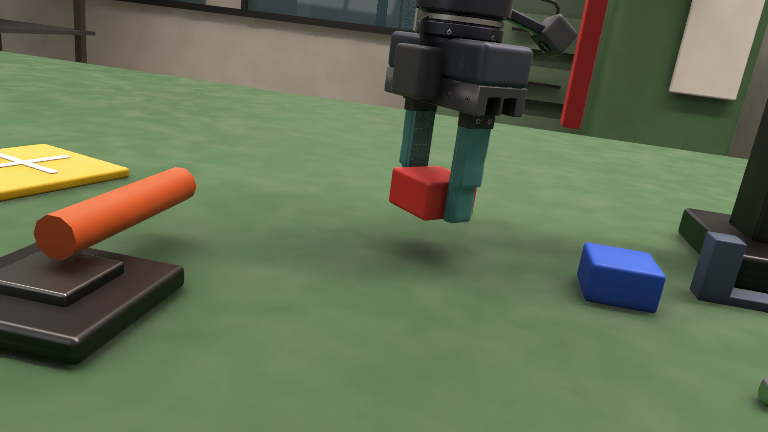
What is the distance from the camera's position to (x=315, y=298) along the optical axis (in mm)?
372

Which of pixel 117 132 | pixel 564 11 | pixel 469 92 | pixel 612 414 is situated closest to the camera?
pixel 612 414

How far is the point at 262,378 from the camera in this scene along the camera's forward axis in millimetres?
283

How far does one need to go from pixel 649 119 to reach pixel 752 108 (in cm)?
112.9

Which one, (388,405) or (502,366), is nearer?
(388,405)

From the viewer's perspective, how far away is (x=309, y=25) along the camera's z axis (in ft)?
16.970

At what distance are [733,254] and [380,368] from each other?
29.4cm

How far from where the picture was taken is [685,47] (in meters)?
2.730

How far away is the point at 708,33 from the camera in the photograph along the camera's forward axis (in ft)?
8.846

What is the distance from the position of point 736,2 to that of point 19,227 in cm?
305.1

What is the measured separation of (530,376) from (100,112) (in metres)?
0.795

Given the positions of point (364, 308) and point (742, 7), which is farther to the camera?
point (742, 7)

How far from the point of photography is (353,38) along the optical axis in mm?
5130

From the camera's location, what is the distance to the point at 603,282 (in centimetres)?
41.1

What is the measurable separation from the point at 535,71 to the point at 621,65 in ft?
2.602

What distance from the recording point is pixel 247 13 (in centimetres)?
514.9

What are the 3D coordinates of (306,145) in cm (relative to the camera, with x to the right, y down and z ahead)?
(-11.0, -10.0, 82.7)

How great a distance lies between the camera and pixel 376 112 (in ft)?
4.089

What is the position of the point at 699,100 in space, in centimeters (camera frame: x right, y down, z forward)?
(152.6, -55.9, 282.6)

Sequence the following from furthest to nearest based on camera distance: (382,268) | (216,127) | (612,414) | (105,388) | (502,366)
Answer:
(216,127) > (382,268) > (502,366) > (612,414) > (105,388)

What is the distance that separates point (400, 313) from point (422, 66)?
16.9 centimetres

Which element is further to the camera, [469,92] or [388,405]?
[469,92]

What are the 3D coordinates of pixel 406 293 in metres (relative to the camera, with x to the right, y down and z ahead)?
(0.015, 0.052, 0.396)
